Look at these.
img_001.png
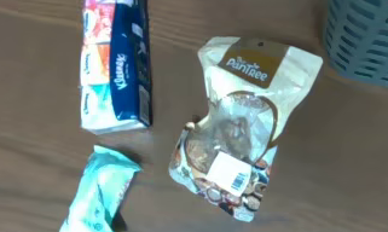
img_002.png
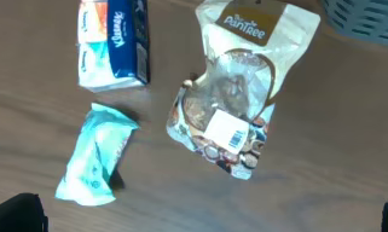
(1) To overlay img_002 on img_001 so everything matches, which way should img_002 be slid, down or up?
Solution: down
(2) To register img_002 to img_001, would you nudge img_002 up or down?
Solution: down
